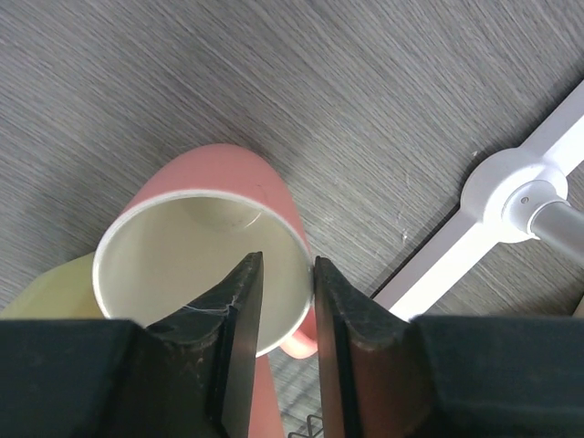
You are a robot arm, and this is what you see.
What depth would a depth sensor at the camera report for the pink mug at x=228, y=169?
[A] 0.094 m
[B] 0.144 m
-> [B] 0.144 m
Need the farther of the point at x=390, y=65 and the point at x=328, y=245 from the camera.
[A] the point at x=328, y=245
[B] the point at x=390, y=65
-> [A] the point at x=328, y=245
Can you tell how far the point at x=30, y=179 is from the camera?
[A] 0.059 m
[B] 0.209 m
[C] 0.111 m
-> [B] 0.209 m
